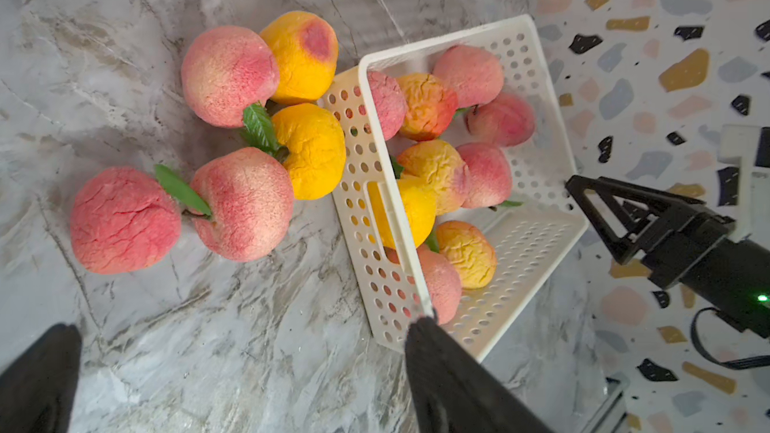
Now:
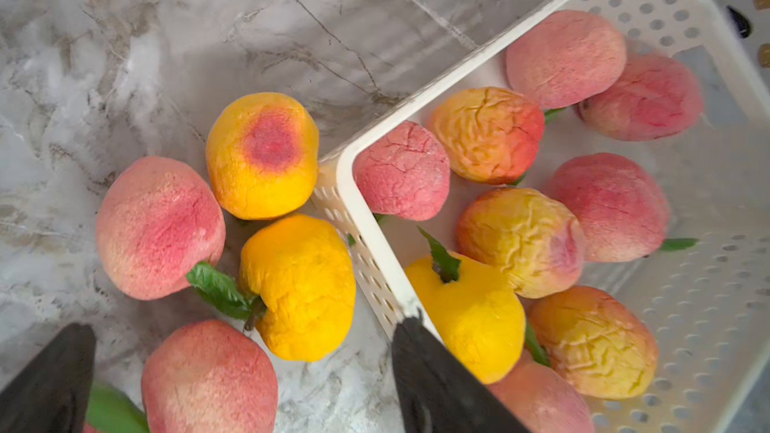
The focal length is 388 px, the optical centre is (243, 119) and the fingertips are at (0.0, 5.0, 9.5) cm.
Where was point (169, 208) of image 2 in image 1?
[257, 50]
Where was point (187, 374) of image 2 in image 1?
[250, 162]
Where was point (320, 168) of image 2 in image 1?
[334, 76]
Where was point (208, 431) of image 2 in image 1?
[264, 196]
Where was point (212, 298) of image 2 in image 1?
[254, 137]
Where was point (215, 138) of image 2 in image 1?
[275, 29]
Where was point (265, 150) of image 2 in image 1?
[313, 43]
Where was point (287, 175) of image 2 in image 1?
[323, 65]
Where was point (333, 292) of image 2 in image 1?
[338, 149]
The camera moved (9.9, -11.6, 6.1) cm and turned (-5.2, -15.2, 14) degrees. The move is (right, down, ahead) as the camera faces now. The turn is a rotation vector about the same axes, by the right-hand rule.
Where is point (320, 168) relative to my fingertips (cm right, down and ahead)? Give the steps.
Same point in image 1: (334, 76)
Lens distortion: small
With the camera's turn undone = (334, 76) rotated by (5.2, 15.2, -14) degrees = (434, -3)
Parallax in y = -3 - 168 = -171 px
Pixels from centre = -3 - 119 = -122 px
Depth = (focal length · move down - pixels from centre · move ahead) / parallax = (388 · (-11.6) - (-122) · 6.1) / (-171) = (-4500.8 - (-744.2)) / (-171) = -3756.6 / (-171) = 22.0 cm
Right of the camera ≈ 4.3 cm
Down from the camera ≈ 2.6 cm
Offset = (right, down, depth) - fingertips = (4.3, 2.6, 22.0) - (0.0, 5.0, 9.5) = (4.3, -2.4, 12.5) cm
If I closed now, would that point be between the fingertips? no
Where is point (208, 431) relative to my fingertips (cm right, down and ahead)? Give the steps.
Same point in image 1: (264, 196)
Lens distortion: small
With the camera's turn undone = (264, 196) rotated by (5.2, 15.2, -14) degrees = (384, 143)
Parallax in y = 143 - 431 = -288 px
Pixels from centre = 143 - 119 = 24 px
Depth = (focal length · move down - pixels from centre · move ahead) / parallax = (388 · (-11.6) - 24 · 6.1) / (-288) = (-4500.8 - 146.4) / (-288) = -4647.2 / (-288) = 16.1 cm
Right of the camera ≈ -1.4 cm
Down from the camera ≈ 12.1 cm
Offset = (right, down, depth) - fingertips = (-1.4, 12.1, 16.1) - (0.0, 5.0, 9.5) = (-1.4, 7.1, 6.6) cm
If I closed now, would that point be between the fingertips? no
